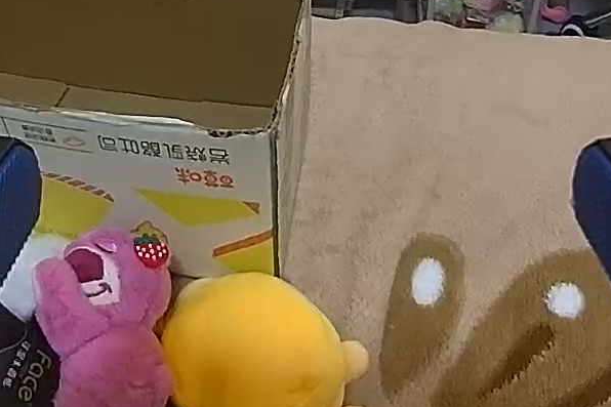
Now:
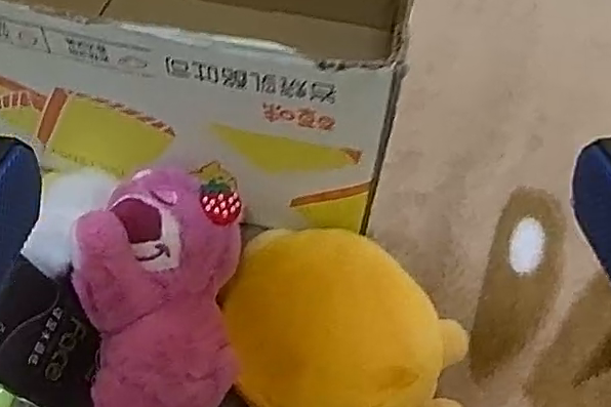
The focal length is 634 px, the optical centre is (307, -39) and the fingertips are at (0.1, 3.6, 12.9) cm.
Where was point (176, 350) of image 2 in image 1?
[120, 364]
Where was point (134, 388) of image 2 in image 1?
[88, 396]
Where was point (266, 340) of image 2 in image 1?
[196, 362]
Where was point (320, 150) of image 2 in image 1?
[225, 204]
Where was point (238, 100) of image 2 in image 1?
[156, 167]
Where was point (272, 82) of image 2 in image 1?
[179, 150]
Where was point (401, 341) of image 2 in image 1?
[306, 356]
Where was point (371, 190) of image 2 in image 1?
[275, 237]
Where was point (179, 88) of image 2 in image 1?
[111, 160]
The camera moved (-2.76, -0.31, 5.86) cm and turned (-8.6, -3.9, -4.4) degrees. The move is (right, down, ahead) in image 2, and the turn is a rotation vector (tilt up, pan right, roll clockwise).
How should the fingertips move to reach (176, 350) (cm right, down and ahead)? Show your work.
Match in image 1: (120, 364)
Lens distortion: too large to triangulate
Estimated depth ≈ 16.7 cm
Right of the camera ≈ -4.1 cm
Down from the camera ≈ 12.1 cm
Offset = (right, down, depth) - fingertips = (-4.1, 12.1, 16.7) - (0.1, 3.6, 12.9) = (-4.2, 8.5, 3.8) cm
Between the fingers? no
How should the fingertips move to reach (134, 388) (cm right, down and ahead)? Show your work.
Match in image 1: (88, 396)
Lens distortion: too large to triangulate
Estimated depth ≈ 15.6 cm
Right of the camera ≈ -5.3 cm
Down from the camera ≈ 13.0 cm
Offset = (right, down, depth) - fingertips = (-5.3, 13.0, 15.6) - (0.1, 3.6, 12.9) = (-5.4, 9.4, 2.7) cm
Between the fingers? no
